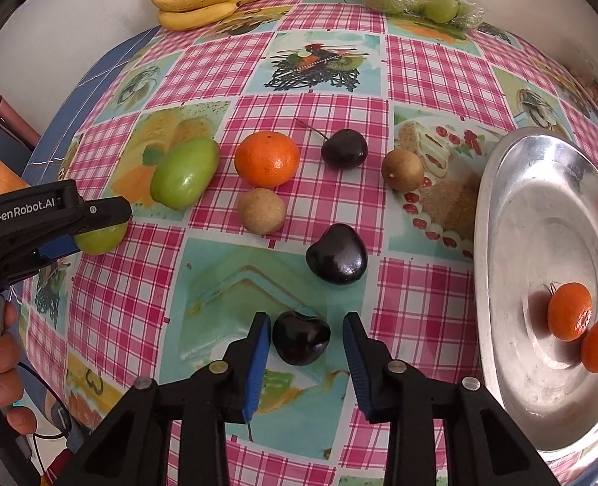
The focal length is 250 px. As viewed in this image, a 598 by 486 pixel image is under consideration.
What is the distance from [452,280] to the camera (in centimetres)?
12.3

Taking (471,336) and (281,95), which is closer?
(471,336)

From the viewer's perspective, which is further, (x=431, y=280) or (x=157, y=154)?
(x=157, y=154)

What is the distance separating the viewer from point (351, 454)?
10.1cm

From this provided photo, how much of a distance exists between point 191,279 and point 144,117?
0.631ft

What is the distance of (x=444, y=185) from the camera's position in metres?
0.14

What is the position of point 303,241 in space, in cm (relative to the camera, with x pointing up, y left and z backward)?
(0.1, -0.3, -14.3)

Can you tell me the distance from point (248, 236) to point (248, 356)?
80mm

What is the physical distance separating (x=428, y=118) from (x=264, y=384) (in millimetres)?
209

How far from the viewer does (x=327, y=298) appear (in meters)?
0.13

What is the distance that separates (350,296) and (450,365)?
0.07 metres

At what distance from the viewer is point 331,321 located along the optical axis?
0.13 metres

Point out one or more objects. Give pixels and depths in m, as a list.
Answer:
- table [231, 285]: 0.141 m

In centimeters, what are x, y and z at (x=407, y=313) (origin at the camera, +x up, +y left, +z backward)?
(-3.7, -5.8, -12.2)

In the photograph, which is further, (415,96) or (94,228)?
(415,96)

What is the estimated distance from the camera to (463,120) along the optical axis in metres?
0.15

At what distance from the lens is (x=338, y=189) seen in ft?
0.49

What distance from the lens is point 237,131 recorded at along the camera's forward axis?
17.6 cm
